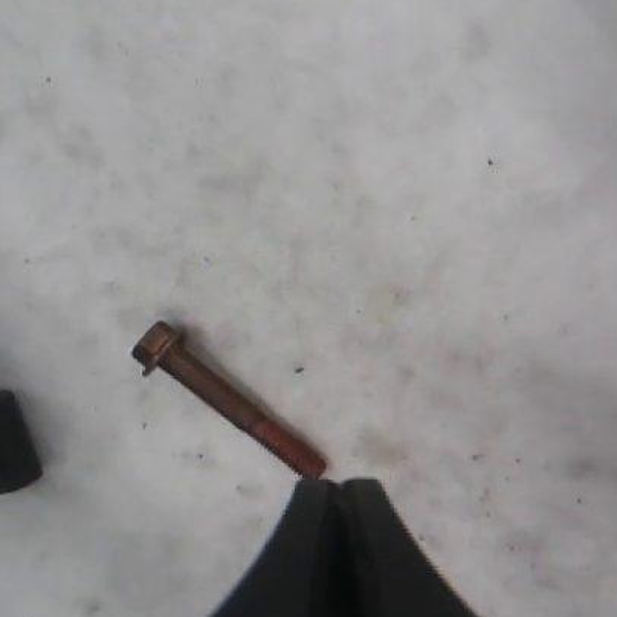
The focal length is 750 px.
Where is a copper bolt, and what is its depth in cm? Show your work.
Position in the image: (162, 350)
Edges: (141, 340), (315, 451)
Size in pixels = sqrt((315 - 141)^2 + (451 - 340)^2) = 206 px
True size ≈ 6.9 cm
Depth = focal length * true size / size in pixels = 750 * 6.9 / 206 = 25.1 cm
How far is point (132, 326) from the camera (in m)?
0.258
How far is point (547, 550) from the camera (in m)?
0.248
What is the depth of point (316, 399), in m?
0.251
